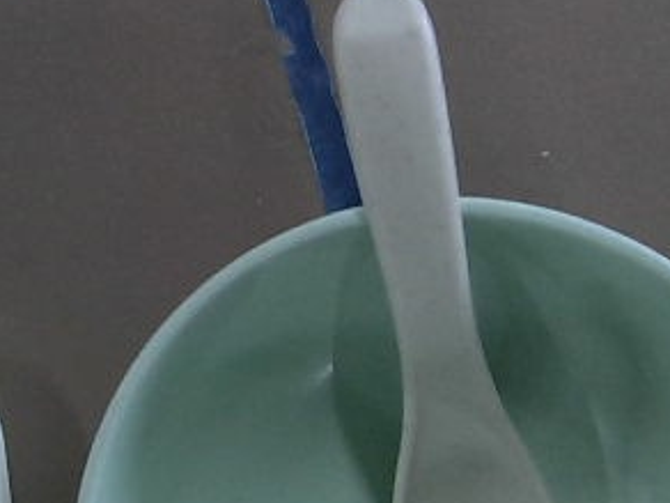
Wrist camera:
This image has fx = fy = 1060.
- Find the depth of the surface at x=196, y=187.
- 25.4 centimeters.
- Which is at less depth: the surface at x=650, y=460 or the surface at x=572, y=237?
- The surface at x=572, y=237.
- Could you estimate how far the surface at x=177, y=354 is from the camera?
- 19.8 centimeters.
- distance from camera to the surface at x=462, y=350?
- 22.0 centimeters.
- Can you measure the surface at x=462, y=350 to the surface at x=572, y=237?
- 3.9 centimeters.
